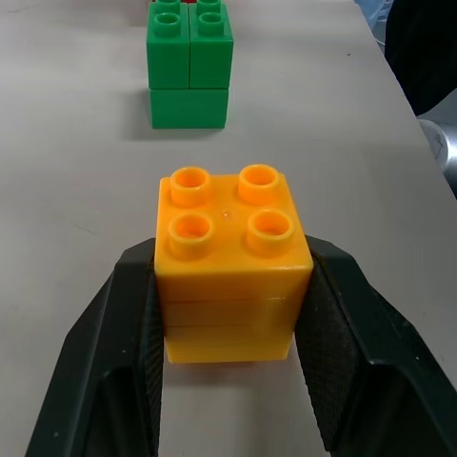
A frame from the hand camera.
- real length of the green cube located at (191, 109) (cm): 3.1
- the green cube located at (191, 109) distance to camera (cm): 15.1
